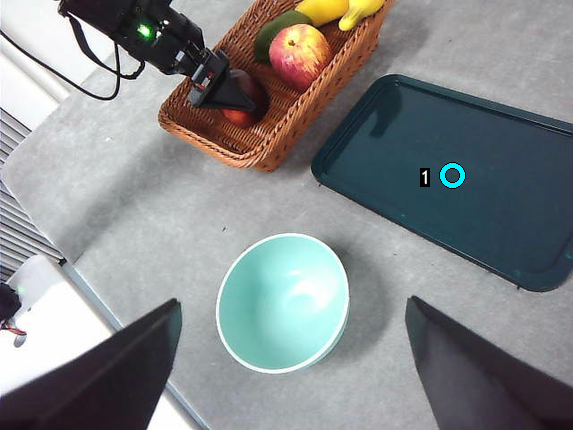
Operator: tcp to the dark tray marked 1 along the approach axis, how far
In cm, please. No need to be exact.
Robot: 28 cm
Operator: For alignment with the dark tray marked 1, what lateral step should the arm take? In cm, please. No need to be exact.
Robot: right: 16 cm
